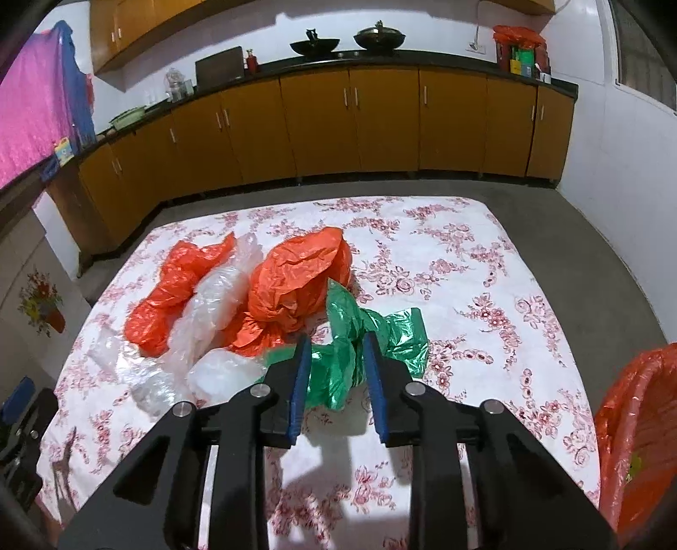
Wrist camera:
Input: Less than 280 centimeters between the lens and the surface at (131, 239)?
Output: yes
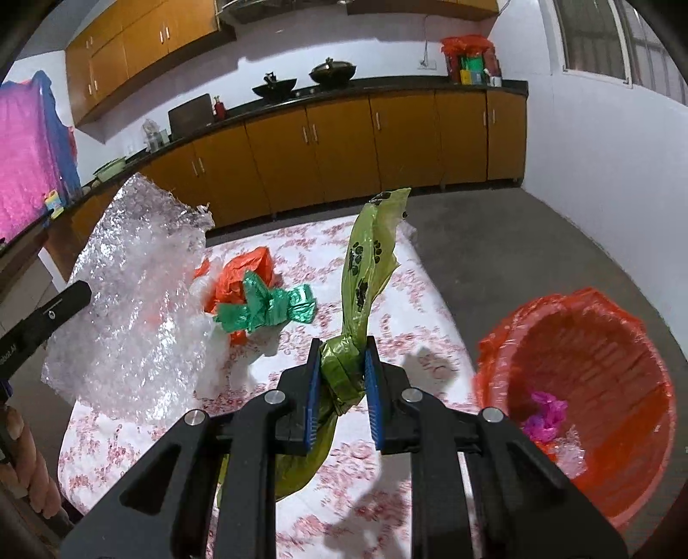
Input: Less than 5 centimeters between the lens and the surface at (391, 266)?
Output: no
